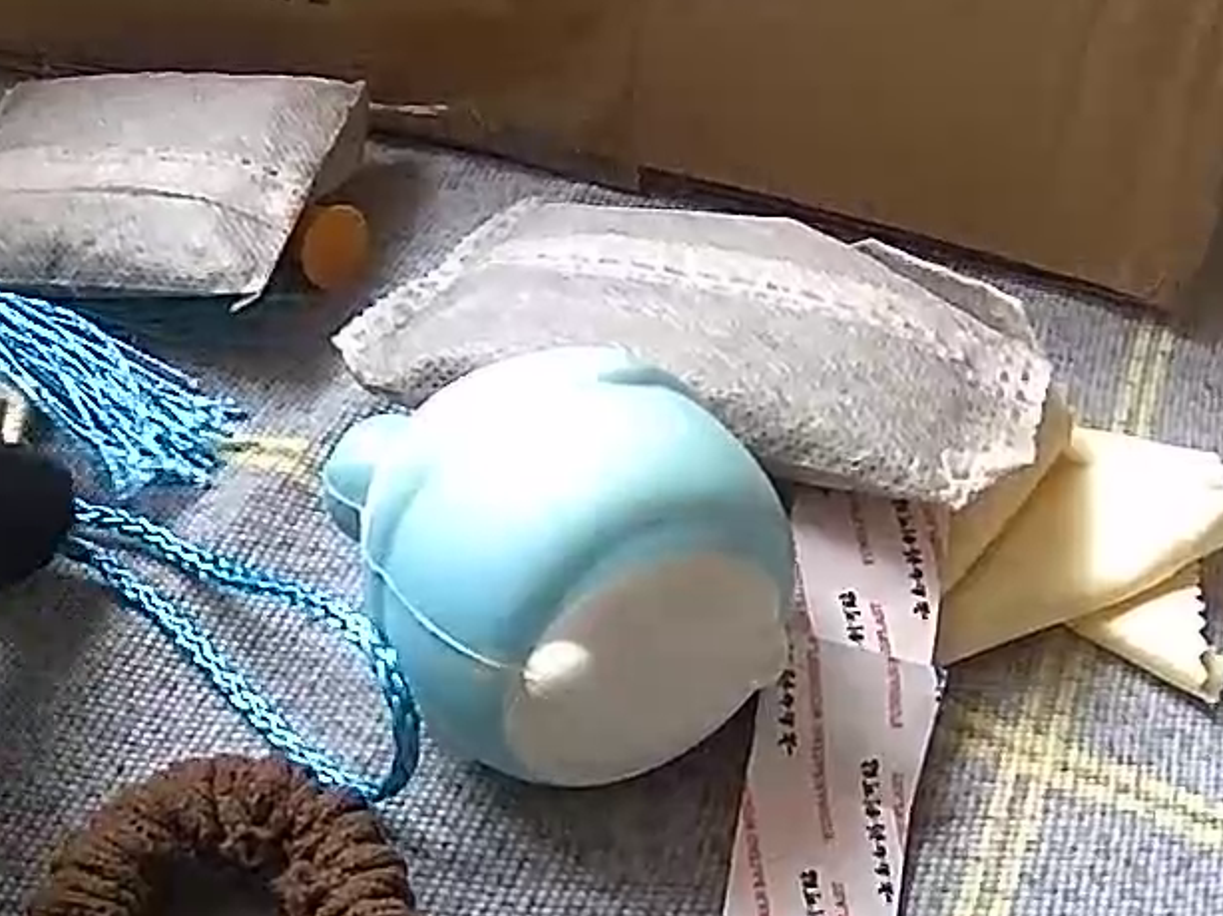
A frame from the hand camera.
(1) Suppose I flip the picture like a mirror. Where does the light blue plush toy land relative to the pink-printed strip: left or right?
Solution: right
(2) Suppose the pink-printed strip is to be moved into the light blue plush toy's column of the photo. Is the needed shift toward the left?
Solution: yes
